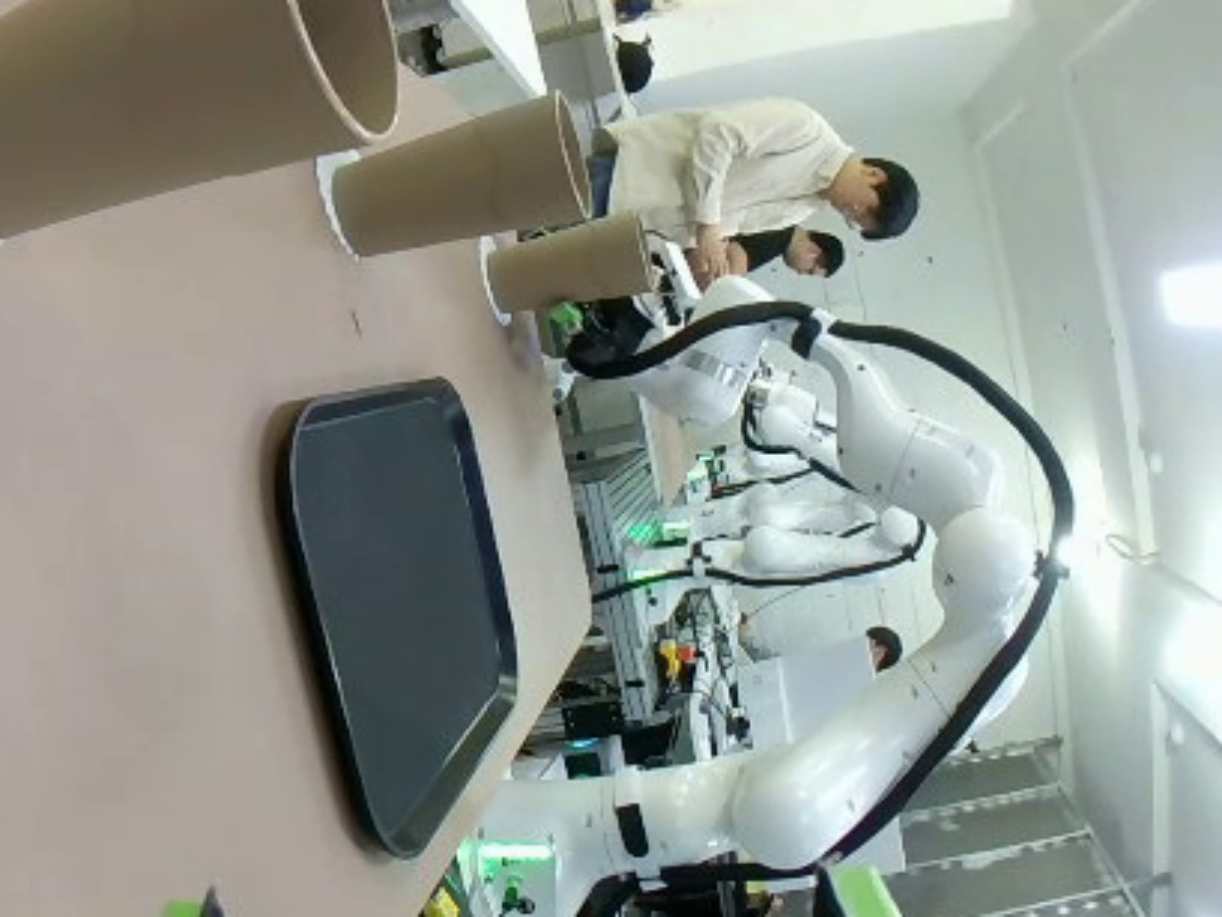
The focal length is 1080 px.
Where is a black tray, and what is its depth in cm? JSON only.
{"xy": [380, 494], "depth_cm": 69.2}
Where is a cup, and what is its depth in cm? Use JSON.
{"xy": [219, 52], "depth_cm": 24.7}
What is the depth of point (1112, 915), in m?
3.67
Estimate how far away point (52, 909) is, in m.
0.33
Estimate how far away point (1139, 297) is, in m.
3.34
